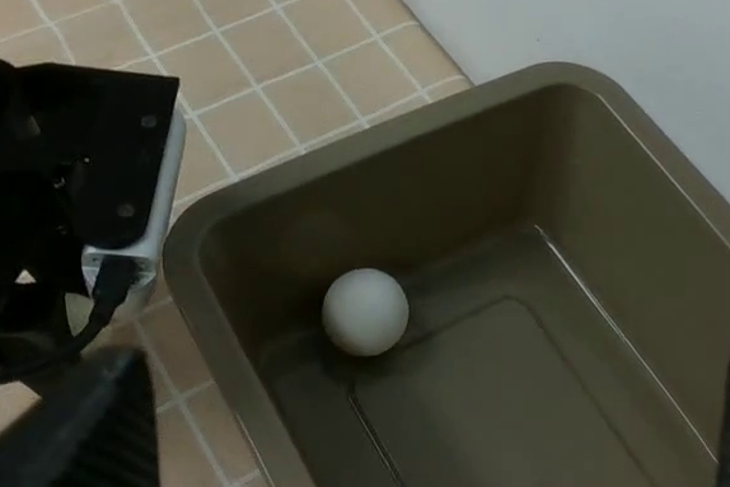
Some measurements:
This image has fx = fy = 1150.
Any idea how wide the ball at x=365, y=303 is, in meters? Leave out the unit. 0.038
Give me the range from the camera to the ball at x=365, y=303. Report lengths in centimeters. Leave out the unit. 51.8
